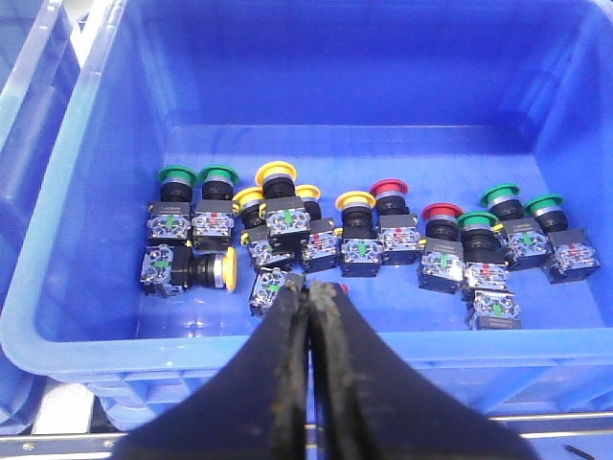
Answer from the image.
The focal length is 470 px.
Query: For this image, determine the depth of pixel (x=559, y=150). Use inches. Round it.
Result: 18 in
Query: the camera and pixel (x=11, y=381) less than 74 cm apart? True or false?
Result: true
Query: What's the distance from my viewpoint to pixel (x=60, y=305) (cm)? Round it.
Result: 26 cm
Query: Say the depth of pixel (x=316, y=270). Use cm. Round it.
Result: 42 cm
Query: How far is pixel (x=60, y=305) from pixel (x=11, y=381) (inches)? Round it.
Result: 4 in
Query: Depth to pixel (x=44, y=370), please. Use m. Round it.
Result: 0.21 m
